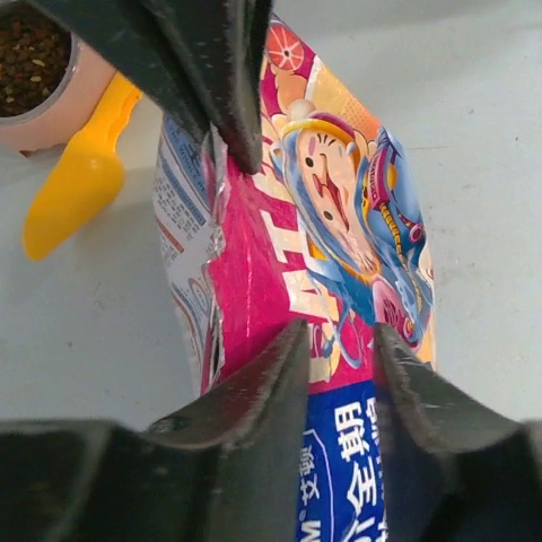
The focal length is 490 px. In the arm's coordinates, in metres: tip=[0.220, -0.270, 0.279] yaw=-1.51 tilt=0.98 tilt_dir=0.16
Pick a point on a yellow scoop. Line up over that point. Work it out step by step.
Yellow scoop: at (80, 189)
Going straight down, the gripper lands at: (346, 327)
Gap right in the image: about -0.255 m
Gap up in the image: about 0.112 m
Image right, in the arm's axes = (cos(yaw), sin(yaw)) = (cos(-1.51), sin(-1.51)) = (0.061, -0.998)
Image up, in the arm's axes = (-sin(yaw), cos(yaw)) = (0.998, 0.061)
Move = gap right * image right + gap up * image up = -0.255 * (0.061, -0.998) + 0.112 * (0.998, 0.061) = (0.096, 0.261) m
Target = tip + move = (0.220, -0.270) + (0.096, 0.261) = (0.316, -0.009) m
Distance to move = sqrt(0.096^2 + 0.261^2) = 0.278 m
Lined up before moving (within 0.02 m)? 0.278 >= 0.02, so no
